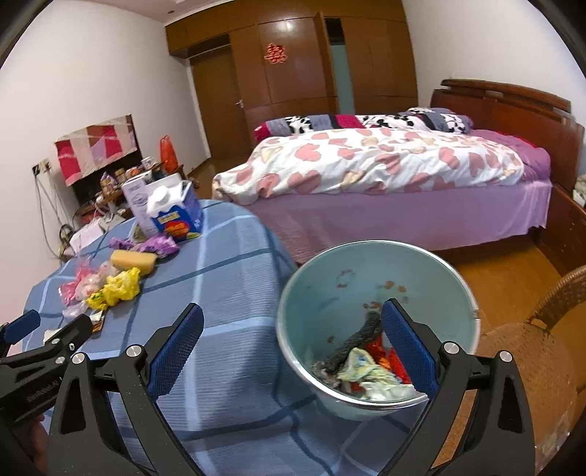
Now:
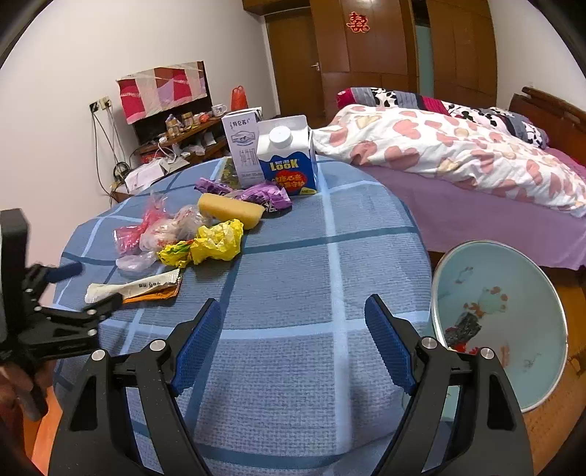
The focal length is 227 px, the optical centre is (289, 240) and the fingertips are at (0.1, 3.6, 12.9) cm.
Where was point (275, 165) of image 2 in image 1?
[163, 219]
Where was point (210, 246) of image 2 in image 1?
[114, 290]
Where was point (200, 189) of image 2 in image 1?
[114, 247]
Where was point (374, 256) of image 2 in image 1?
[226, 279]
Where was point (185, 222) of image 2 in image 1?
[104, 275]
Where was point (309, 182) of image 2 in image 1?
[192, 227]
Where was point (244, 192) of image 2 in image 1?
[143, 244]
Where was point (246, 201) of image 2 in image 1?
[144, 252]
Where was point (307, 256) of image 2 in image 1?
[182, 288]
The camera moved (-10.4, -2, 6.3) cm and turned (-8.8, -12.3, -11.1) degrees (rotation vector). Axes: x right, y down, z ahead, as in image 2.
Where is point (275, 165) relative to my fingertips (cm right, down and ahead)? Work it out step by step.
Same point in image 1: (163, 219)
Lens distortion: too large to triangulate
Depth by eye ≈ 30.1 cm
Right of the camera ≈ -1.9 cm
Down from the camera ≈ -10.3 cm
Offset = (right, down, depth) - fingertips = (-1.9, -10.3, 30.1) - (0.1, 3.6, 12.9) = (-2.0, -13.9, 17.2) cm
Between the fingers? no
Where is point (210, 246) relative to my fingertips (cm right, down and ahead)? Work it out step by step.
Same point in image 1: (114, 290)
Lens distortion: too large to triangulate
Depth by eye ≈ 21.4 cm
Right of the camera ≈ -7.8 cm
Down from the camera ≈ 0.7 cm
Offset = (right, down, depth) - fingertips = (-7.8, 0.7, 21.4) - (0.1, 3.6, 12.9) = (-7.9, -2.9, 8.5) cm
Between the fingers? no
